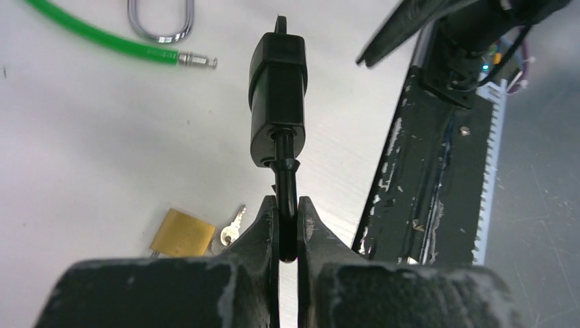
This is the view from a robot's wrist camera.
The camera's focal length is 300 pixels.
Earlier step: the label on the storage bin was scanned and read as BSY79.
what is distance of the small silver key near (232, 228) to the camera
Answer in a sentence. The small silver key near (232, 228) appears at a camera distance of 232 millimeters.
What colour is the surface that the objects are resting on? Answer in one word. White
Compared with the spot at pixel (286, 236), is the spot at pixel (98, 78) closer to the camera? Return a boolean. false
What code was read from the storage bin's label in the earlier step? The code read from the storage bin's label was BSY79.
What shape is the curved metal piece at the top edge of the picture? It is shaped like a U.
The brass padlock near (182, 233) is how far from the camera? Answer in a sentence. Measured from the camera, the brass padlock near (182, 233) is 213 millimeters away.
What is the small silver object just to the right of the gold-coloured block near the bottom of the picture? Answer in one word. Key
